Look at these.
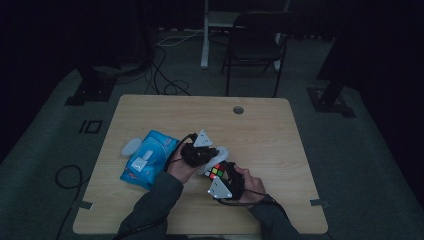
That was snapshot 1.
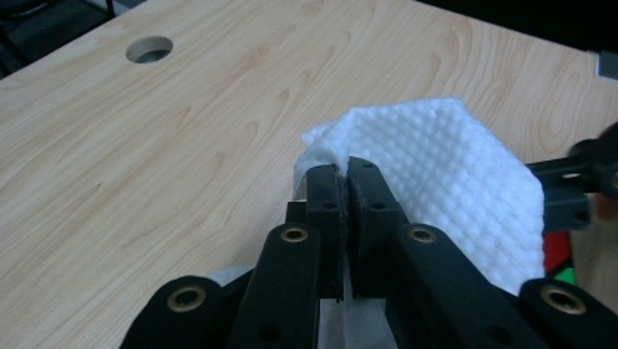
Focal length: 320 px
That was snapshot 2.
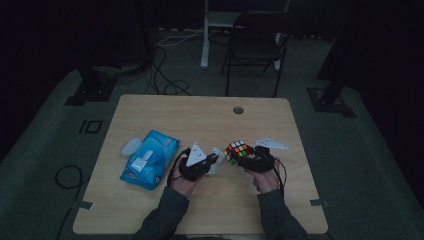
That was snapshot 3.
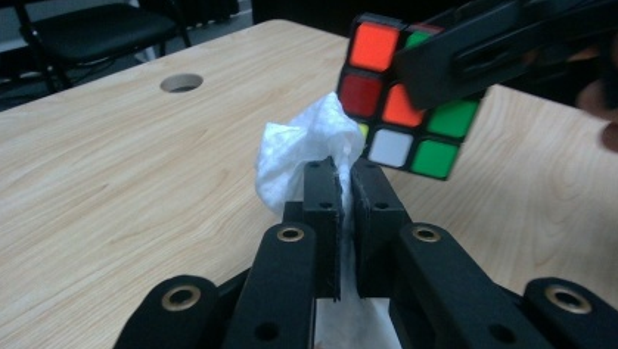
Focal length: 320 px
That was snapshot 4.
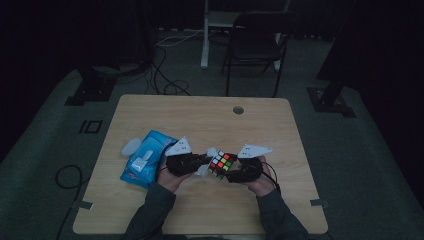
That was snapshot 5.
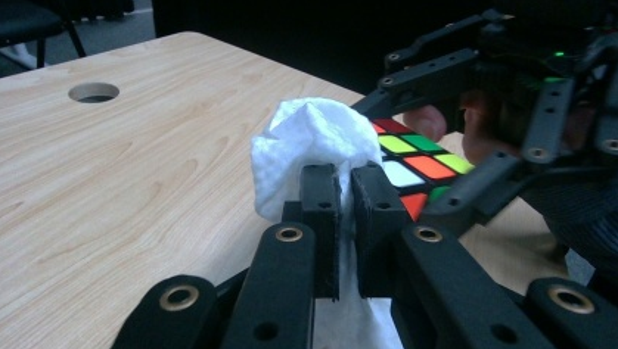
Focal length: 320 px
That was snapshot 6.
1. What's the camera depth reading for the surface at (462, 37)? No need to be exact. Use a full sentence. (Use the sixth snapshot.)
The range from the camera to the surface at (462, 37) is 18 cm.
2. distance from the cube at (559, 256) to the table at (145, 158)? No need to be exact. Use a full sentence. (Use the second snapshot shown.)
In the real scene, the cube at (559, 256) and the table at (145, 158) are separated by 31 cm, point to point.
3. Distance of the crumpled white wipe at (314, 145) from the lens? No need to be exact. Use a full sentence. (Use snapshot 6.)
The crumpled white wipe at (314, 145) has a depth from the camera of 9 cm.
